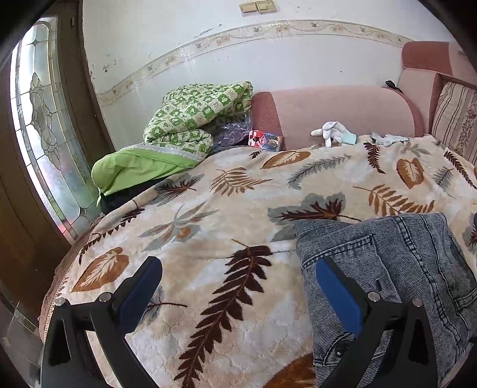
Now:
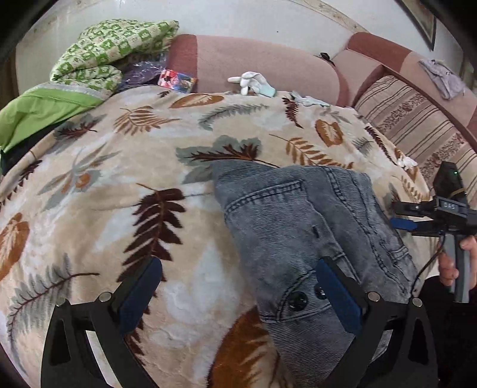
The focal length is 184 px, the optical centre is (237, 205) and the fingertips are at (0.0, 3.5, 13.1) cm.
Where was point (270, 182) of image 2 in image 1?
[342, 239]
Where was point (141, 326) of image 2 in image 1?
[209, 350]
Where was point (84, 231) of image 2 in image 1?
[180, 273]
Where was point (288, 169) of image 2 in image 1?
[360, 225]
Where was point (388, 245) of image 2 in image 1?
[456, 292]
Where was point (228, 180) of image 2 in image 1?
[307, 239]
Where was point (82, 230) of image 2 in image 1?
[179, 271]
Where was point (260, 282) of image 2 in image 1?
[317, 329]
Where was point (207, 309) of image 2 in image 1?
[270, 348]
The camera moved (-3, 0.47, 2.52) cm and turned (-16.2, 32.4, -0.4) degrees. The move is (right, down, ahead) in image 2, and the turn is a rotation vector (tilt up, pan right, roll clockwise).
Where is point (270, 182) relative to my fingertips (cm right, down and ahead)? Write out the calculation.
In image 1: (342, 239)
Lens distortion: too large to triangulate
Depth ≈ 17.5 cm
Right of the camera = (x - centre x) · depth / focal length = (270 - 237) · 17.5 / 184 = 3.1 cm
Down from the camera = (y - centre y) · depth / focal length = (182 - 205) · 17.5 / 184 = -2.2 cm
Offset = (right, down, depth) - fingertips = (3.1, -2.2, 17.5) - (0.0, 3.5, 13.1) = (3.1, -5.7, 4.4) cm
Would closing now pinch that exact spot? no
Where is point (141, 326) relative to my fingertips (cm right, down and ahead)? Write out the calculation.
In image 1: (209, 350)
Lens distortion: too large to triangulate
Depth ≈ 11.3 cm
Right of the camera ≈ -8.1 cm
Down from the camera ≈ 10.2 cm
Offset = (right, down, depth) - fingertips = (-8.1, 10.2, 11.3) - (0.0, 3.5, 13.1) = (-8.1, 6.7, -1.8) cm
Would closing now pinch that exact spot? no
